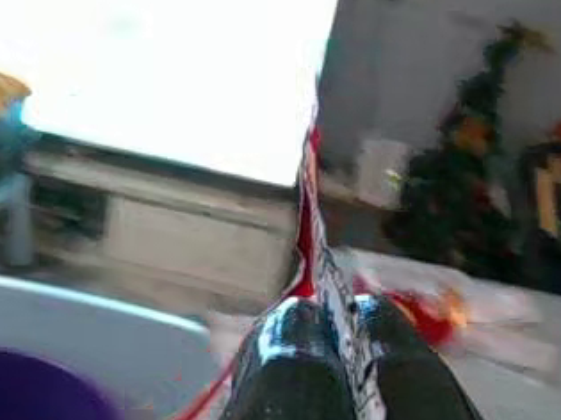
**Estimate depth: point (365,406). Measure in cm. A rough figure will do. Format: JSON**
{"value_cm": 7}

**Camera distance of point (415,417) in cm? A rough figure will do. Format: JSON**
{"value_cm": 7}

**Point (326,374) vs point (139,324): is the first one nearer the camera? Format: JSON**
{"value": true}

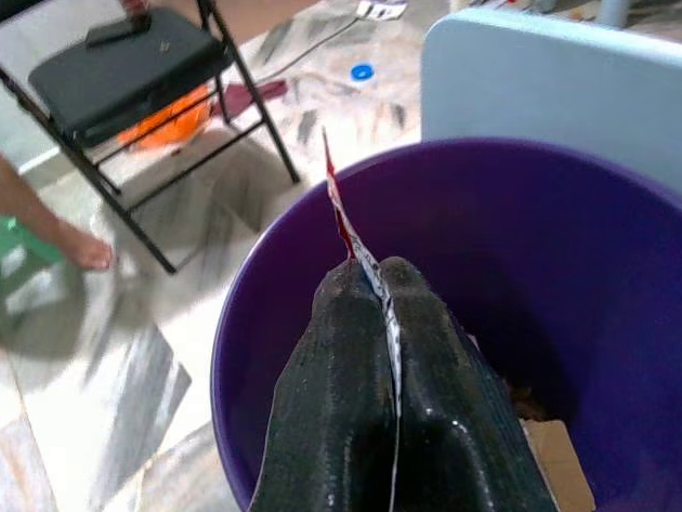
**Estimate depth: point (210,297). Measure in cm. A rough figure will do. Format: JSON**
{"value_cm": 104}

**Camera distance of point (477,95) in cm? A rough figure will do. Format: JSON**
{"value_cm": 35}

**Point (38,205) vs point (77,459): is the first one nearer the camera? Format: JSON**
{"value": false}

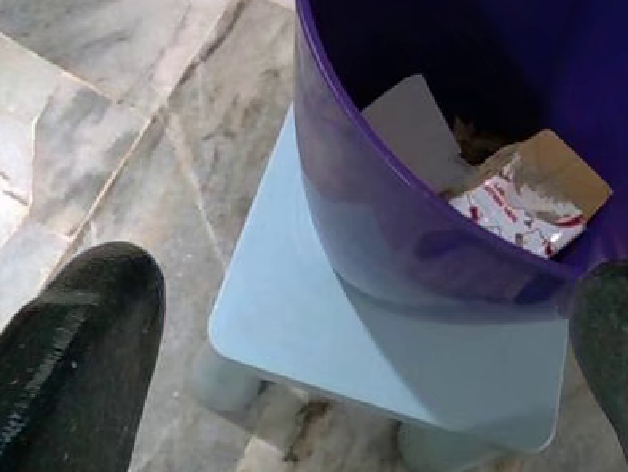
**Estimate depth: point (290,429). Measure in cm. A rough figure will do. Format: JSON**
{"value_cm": 75}

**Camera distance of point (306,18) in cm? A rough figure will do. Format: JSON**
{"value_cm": 24}

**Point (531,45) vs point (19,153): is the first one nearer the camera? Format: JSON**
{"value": true}

